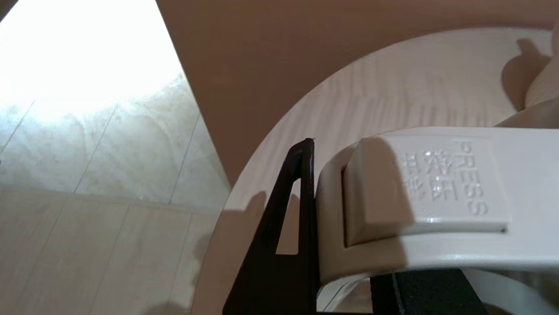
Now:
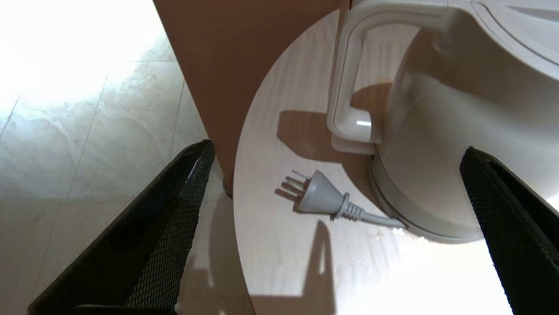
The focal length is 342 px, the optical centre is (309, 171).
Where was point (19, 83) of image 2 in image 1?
[48, 68]
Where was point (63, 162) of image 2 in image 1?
[76, 154]
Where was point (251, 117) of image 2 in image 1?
[240, 188]
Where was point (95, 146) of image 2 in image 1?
[110, 142]
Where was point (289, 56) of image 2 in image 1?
[303, 108]
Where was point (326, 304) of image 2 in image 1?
out of view
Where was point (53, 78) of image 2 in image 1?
[81, 66]
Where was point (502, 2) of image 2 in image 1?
out of view
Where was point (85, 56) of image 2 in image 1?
[116, 48]
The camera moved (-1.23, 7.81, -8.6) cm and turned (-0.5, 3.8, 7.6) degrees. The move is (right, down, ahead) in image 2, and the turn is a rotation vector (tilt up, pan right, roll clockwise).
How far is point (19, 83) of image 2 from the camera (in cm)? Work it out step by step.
Match in image 1: (48, 68)
Lens distortion: small
With the camera's turn undone = (48, 68) rotated by (0.5, -3.8, -7.6) degrees = (-3, 98)
Disparity in x = -3 - 19 = -22 px
Pixels from centre = -3 - 309 = -312 px
Depth = (focal length * move right - pixels from centre * move ahead) / disparity = (342 * (-1.23) - (-312) * (-8.6)) / (-22) = (-420.66 - 2683.2) / (-22) = -3103.86 / (-22) = 141.1 cm
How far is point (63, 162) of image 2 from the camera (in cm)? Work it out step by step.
Match in image 1: (76, 154)
Lens distortion: small
With the camera's turn undone = (76, 154) rotated by (0.5, -3.8, -7.6) degrees = (41, 184)
Disparity in x = 41 - 63 = -22 px
Pixels from centre = 41 - 309 = -268 px
Depth = (focal length * move right - pixels from centre * move ahead) / disparity = (342 * (-1.23) - (-268) * (-8.6)) / (-22) = (-420.66 - 2304.8) / (-22) = -2725.46 / (-22) = 123.9 cm
